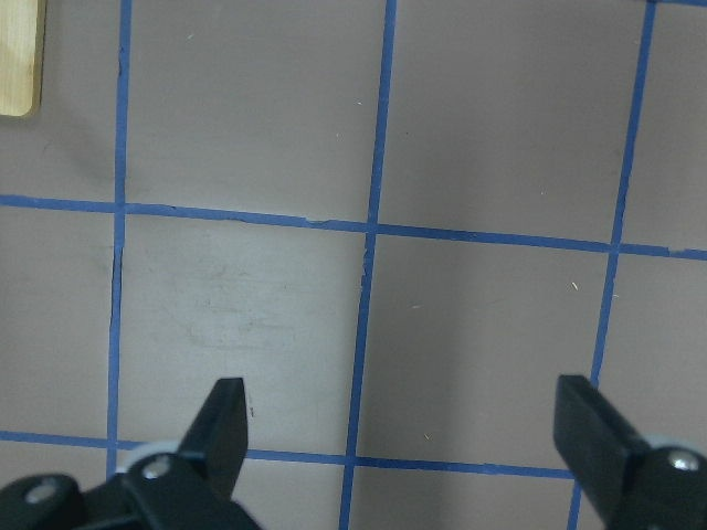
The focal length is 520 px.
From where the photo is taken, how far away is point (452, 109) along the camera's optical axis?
482mm

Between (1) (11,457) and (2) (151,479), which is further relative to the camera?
(1) (11,457)

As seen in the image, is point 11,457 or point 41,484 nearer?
point 41,484

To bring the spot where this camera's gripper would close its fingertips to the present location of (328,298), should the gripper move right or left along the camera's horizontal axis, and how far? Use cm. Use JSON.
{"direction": "left", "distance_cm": 4.4}

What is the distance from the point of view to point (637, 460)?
105mm

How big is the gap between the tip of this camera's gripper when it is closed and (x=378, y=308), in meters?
0.344

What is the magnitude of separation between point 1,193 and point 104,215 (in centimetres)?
9.6

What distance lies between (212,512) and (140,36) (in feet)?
1.609

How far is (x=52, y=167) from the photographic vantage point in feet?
1.570

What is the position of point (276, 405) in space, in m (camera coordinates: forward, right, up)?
(0.513, -0.085, -0.141)

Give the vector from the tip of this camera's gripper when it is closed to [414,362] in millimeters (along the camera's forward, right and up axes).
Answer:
(352, 40, -60)

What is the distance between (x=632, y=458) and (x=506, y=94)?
43.2cm

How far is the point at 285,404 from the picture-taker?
1.682 feet

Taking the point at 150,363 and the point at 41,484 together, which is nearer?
the point at 41,484

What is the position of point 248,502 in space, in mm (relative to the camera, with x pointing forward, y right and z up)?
(525, -117, -244)

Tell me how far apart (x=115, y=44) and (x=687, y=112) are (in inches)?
21.10

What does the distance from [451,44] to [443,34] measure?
0.011 meters

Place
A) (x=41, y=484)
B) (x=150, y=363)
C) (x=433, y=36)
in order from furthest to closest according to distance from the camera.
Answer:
1. (x=150, y=363)
2. (x=433, y=36)
3. (x=41, y=484)

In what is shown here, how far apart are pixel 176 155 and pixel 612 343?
46.1 cm

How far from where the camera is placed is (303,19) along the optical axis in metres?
0.469

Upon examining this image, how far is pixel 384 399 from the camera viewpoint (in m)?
0.515

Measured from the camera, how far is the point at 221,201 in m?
0.487

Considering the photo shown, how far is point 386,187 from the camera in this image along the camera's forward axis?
1.605 ft

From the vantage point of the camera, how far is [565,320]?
510mm

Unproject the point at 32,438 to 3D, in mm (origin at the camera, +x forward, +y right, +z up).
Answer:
(510, -327, -175)

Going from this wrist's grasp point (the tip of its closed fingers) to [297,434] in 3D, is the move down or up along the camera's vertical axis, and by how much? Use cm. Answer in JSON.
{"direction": "down", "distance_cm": 13.3}

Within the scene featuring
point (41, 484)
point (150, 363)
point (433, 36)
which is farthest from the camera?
point (150, 363)
